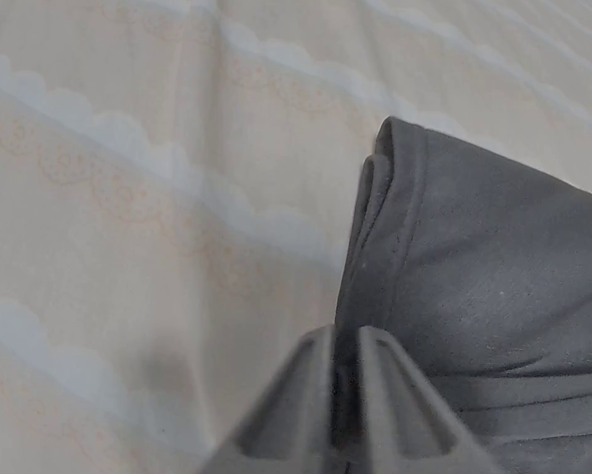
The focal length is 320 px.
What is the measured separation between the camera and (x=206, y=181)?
11.3 centimetres

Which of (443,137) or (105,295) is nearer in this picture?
(105,295)

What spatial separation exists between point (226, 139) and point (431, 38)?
0.136m

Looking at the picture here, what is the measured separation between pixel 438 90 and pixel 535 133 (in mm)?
66

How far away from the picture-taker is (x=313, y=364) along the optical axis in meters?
0.079

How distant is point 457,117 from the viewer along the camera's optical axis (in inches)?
5.50

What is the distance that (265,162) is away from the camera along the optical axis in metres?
0.120

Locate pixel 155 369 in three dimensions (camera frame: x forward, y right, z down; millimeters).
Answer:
(96, -43, 41)

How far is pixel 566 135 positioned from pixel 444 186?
115 mm

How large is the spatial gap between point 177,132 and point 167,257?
0.154 ft

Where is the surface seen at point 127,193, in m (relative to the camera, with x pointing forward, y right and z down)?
(0.108, -0.059, -0.013)

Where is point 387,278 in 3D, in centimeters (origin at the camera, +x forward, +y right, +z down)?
(11.1, 3.1, 1.5)

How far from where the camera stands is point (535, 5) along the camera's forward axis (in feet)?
0.633

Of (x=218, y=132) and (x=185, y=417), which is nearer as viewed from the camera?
(x=185, y=417)

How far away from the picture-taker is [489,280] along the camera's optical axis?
0.115 meters

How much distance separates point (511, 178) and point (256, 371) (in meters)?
0.133

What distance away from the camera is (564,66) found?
0.172m

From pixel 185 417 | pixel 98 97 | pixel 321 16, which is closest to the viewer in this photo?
pixel 185 417

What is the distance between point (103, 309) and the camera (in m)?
0.098

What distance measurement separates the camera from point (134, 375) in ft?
0.309

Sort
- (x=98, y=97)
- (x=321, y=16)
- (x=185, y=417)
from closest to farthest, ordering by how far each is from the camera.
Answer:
(x=185, y=417), (x=98, y=97), (x=321, y=16)

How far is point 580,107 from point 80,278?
0.294m

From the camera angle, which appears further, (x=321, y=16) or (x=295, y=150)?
(x=321, y=16)
